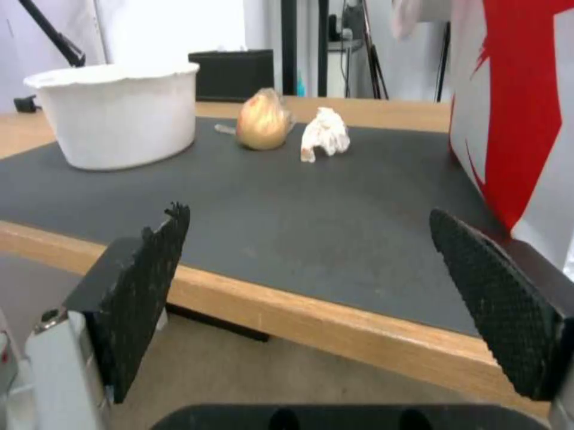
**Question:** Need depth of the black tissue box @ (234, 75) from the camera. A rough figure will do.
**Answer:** Around 79 centimeters.

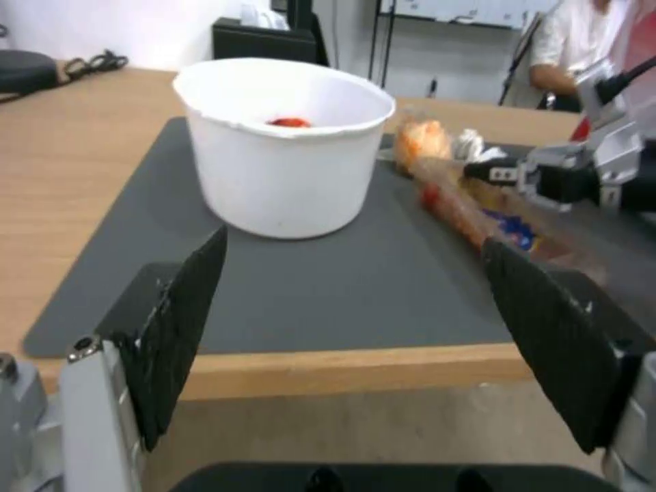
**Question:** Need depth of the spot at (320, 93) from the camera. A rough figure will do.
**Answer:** Around 45 centimeters.

